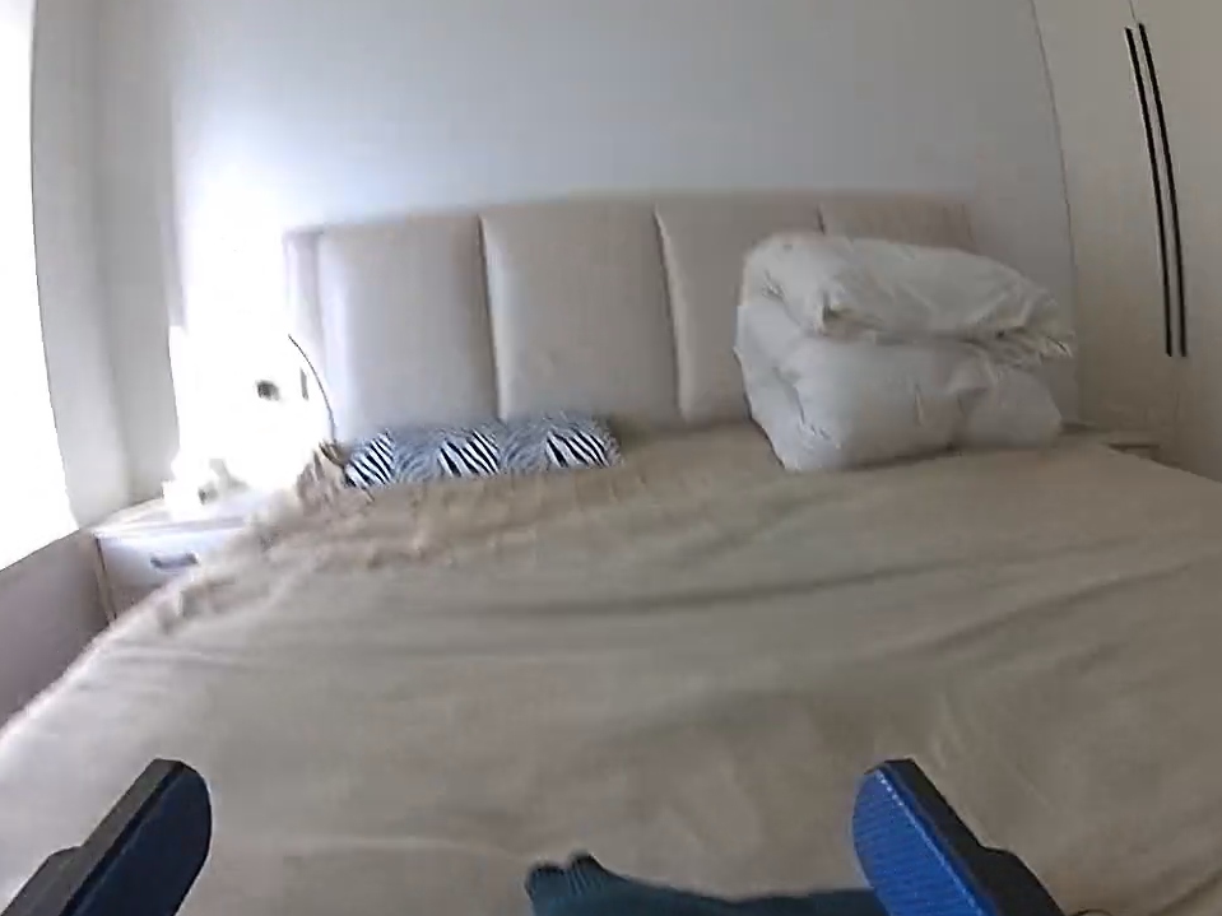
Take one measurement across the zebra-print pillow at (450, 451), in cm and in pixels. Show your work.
Actual size ≈ 57.9 cm
Opposite edges: (347, 461), (614, 437)
Size in the image = √((614 − 347)² + (461 − 437)²) = 268 px
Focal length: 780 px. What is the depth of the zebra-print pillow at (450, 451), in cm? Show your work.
Distance from the camera = focal length × actual size ÷ size in the image = 780 × 57.9 ÷ 268 = 168.5 cm
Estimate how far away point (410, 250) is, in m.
1.816
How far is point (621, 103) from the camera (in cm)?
182.6
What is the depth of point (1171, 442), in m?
1.621
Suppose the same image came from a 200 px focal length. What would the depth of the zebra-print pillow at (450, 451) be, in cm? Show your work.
Distance from the camera = focal length × actual size ÷ size in the image = 200 × 57.9 ÷ 268 = 43.2 cm
